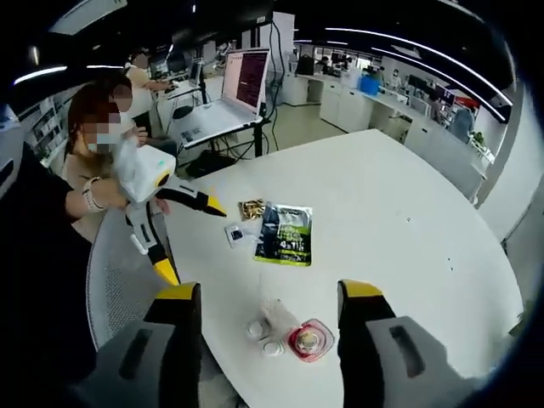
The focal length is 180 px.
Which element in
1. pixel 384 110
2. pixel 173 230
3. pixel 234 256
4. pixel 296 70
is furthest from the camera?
pixel 296 70

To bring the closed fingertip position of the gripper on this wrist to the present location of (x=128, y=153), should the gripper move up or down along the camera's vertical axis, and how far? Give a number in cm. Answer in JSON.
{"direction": "up", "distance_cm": 11.2}

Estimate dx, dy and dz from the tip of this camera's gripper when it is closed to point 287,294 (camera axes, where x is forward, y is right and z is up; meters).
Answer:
(0.173, 0.021, -0.114)

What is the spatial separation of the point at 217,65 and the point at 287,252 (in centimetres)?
326.1

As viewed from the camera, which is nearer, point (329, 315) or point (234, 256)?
point (329, 315)

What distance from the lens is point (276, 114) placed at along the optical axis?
9.308 feet

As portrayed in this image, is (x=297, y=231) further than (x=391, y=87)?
No

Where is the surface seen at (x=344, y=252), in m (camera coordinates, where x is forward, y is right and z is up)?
(0.360, 0.163, -0.109)

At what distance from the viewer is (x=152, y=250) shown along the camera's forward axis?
7.58 inches

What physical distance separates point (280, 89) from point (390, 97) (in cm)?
218.5

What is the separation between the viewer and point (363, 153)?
0.66 metres

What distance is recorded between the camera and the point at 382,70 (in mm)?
2984

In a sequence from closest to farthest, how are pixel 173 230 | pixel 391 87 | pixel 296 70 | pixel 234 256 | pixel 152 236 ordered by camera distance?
pixel 152 236, pixel 234 256, pixel 173 230, pixel 296 70, pixel 391 87

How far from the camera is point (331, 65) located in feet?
10.19

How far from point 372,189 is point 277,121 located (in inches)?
97.76

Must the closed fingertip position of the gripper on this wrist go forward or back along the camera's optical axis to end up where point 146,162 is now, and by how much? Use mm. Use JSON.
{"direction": "forward", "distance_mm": 41}

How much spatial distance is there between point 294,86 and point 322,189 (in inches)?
125.95

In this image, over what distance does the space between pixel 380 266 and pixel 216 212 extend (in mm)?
367

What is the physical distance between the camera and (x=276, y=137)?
2224mm

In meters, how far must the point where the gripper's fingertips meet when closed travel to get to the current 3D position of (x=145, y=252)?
0.18

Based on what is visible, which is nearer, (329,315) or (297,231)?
(329,315)

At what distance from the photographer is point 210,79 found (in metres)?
2.27

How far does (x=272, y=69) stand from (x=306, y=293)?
391.0cm

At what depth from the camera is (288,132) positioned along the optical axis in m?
2.35

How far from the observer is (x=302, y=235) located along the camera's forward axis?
0.39m

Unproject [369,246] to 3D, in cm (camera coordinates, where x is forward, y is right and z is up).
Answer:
(36.8, 23.3, -10.1)

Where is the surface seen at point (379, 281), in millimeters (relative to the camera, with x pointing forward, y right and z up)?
(305, 234, -169)
